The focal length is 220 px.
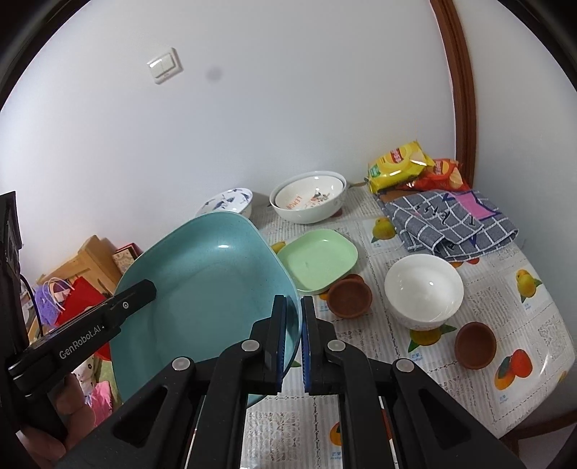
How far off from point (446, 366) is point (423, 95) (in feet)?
2.177

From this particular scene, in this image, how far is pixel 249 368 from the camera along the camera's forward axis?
6.9 centimetres

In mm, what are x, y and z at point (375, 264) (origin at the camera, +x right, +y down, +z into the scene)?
(153, 35, 396)

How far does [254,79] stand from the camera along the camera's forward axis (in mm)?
448

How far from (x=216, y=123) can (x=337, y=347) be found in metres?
0.623

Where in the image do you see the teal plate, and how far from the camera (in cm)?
(213,289), 15.6 cm

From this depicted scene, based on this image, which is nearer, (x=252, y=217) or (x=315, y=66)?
(x=315, y=66)

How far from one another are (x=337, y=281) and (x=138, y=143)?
699mm

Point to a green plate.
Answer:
[317,260]

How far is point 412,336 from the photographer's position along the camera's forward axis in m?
0.276

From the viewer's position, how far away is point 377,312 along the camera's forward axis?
1.070 ft

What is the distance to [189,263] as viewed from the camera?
170 mm

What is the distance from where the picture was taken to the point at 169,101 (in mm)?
455

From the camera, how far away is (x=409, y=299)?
31.1cm

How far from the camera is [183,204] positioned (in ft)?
2.202

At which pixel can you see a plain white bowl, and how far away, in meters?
[424,289], 0.312 meters

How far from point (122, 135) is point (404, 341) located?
35.24 inches

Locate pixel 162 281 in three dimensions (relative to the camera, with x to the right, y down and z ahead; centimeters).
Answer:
(-11.2, 3.0, 16.5)

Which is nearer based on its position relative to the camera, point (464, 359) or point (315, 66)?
point (464, 359)

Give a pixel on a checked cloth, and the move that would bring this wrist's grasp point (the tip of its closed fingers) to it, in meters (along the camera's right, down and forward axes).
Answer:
[451,224], offset (0.323, -0.081, 0.242)

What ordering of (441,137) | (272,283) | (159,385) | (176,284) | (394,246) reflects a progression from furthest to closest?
(441,137)
(394,246)
(176,284)
(272,283)
(159,385)
